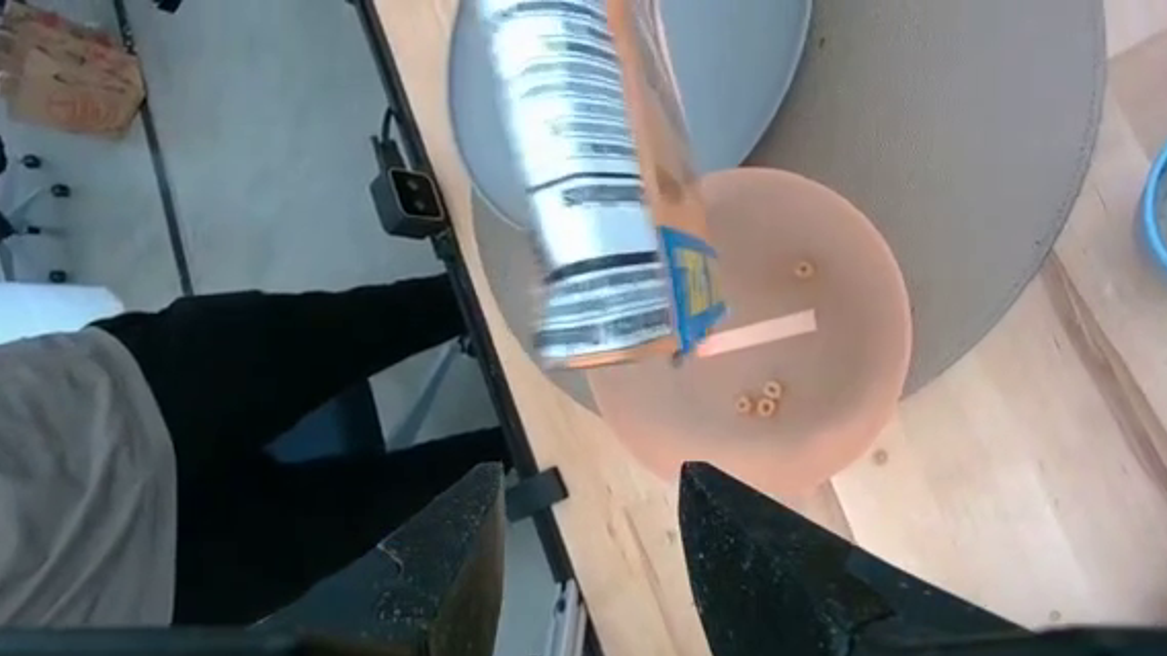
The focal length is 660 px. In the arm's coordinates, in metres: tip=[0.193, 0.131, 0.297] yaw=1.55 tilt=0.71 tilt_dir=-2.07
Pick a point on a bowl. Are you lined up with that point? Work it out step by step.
Bowl: at (790, 349)
Spot straight below the gripper: (892, 390)
Offset right in the image ~ -0.052 m
Offset up in the image ~ 0.020 m
Image right, in the arm's axes = (cos(yaw), sin(yaw)) = (cos(1.55), sin(1.55)) = (0.021, 1.000)
Image up, in the arm's axes = (-sin(yaw), cos(yaw)) = (-1.000, 0.021)
Move = offset right * image right + offset up * image up = -0.052 * (0.021, 1.000) + 0.020 * (-1.000, 0.021) = (-0.021, -0.052) m
Goal = tip + move = (0.193, 0.131) + (-0.021, -0.052) = (0.172, 0.079) m
Length of the move = sqrt((-0.021)**2 + (-0.052)**2) = 0.056 m
Lined up (within 0.02 m)? 0.056 >= 0.02, so no
